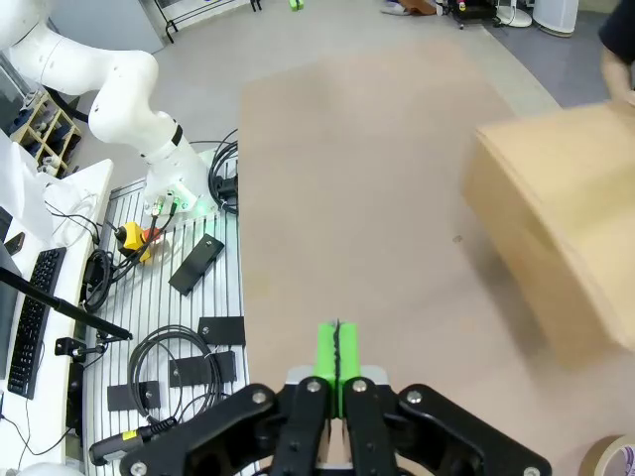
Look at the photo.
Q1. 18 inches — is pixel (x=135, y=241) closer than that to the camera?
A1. No.

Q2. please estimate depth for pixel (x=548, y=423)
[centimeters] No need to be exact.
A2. 36

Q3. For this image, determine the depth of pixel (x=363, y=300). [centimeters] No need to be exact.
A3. 51

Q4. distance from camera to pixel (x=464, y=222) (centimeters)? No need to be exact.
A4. 54

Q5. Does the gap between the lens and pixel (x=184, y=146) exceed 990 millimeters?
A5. No.

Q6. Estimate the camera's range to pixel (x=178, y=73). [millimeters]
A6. 2685

